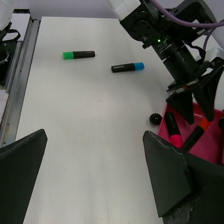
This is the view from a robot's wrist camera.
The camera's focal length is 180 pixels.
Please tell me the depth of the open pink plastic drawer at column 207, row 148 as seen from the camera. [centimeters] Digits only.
44.2

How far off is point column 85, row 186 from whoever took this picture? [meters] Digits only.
0.367

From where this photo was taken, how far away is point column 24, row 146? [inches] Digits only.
4.2

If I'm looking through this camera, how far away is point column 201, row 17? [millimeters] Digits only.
329

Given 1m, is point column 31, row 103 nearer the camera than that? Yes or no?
yes

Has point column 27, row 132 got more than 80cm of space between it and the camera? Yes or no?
no

